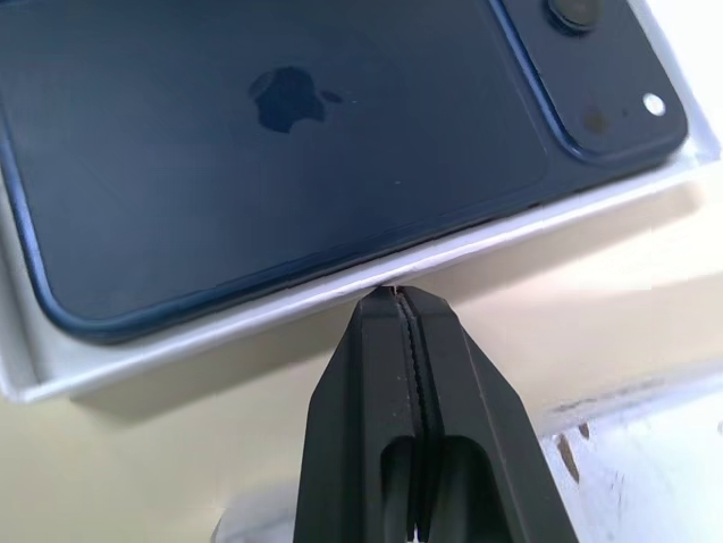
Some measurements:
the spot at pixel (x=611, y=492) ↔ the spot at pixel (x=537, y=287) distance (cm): 5
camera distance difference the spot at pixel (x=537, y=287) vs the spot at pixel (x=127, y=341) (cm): 3
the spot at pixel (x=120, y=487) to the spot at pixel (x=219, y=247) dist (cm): 6
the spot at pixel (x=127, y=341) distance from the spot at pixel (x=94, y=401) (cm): 2
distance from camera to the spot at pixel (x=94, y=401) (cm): 10
